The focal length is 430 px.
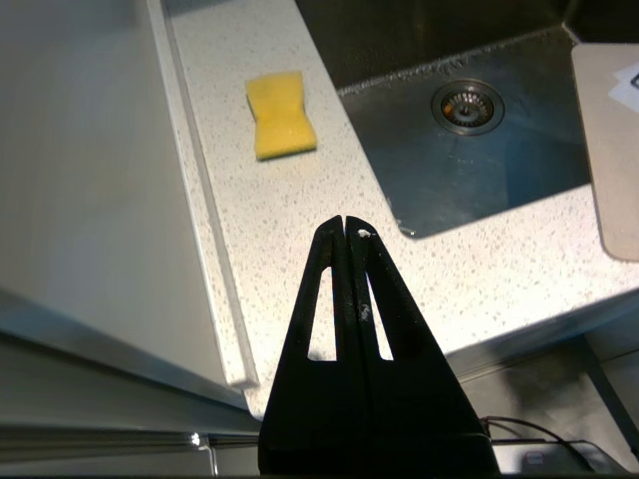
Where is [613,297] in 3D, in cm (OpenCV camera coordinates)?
(23.6, 4.7, 35.0)

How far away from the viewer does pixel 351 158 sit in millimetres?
417

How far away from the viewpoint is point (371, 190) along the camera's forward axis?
0.40 metres

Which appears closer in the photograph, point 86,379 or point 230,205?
point 86,379

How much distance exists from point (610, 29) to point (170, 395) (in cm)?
81.6

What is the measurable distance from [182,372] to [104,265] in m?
0.08

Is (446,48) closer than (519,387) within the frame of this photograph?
Yes

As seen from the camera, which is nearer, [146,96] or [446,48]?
[146,96]

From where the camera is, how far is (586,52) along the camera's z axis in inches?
17.87

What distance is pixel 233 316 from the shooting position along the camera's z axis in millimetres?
319

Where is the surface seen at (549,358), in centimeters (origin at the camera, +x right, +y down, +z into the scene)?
(59.5, 31.0, 112.5)

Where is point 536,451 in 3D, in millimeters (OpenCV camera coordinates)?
(418, 408, 831)

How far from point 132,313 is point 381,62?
0.66 metres

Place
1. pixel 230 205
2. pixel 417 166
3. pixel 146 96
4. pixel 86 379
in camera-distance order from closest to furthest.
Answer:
pixel 86 379 → pixel 146 96 → pixel 230 205 → pixel 417 166

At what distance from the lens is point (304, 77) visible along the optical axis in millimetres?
465

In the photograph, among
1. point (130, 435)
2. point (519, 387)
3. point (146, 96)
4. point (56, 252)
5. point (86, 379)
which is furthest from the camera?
point (519, 387)

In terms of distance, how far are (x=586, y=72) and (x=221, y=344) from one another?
44.0 cm

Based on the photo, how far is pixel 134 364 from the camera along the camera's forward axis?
186mm

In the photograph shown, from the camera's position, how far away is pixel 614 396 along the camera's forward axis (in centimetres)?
102.6

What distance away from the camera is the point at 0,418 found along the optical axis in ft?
0.47

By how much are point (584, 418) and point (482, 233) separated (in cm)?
95.3

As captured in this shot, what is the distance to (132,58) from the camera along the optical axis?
1.050 ft

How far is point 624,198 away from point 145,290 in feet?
1.29
